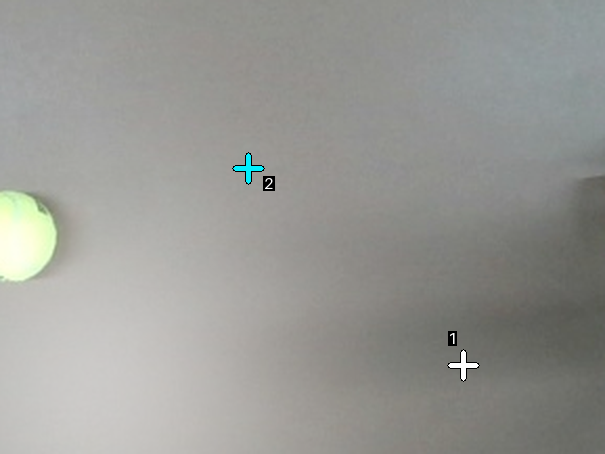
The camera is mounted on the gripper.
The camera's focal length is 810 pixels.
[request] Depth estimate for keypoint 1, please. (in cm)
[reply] 68.8 centimeters
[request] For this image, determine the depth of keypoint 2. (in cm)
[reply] 64.1 centimeters
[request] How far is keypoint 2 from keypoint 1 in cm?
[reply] 23.8 centimeters
